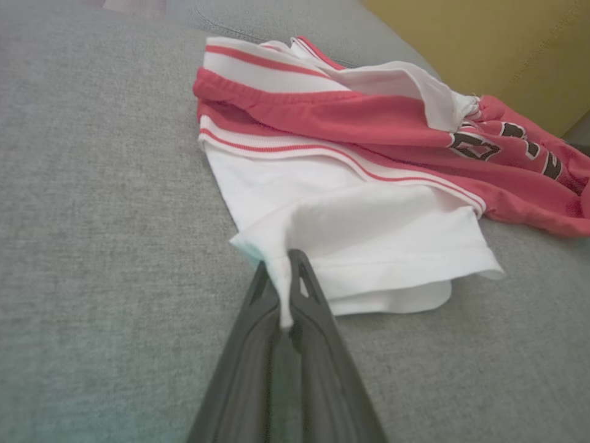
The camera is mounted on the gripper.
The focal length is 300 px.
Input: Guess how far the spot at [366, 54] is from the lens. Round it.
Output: Somewhere near 0.55 m.
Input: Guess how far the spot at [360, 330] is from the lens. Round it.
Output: Somewhere near 0.11 m.
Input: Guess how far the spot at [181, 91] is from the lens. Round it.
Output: Somewhere near 0.17 m.
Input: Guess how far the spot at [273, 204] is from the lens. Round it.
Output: Somewhere near 0.13 m.
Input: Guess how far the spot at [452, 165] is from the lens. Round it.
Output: Somewhere near 0.19 m.
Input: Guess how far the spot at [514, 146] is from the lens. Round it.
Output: Somewhere near 0.20 m.
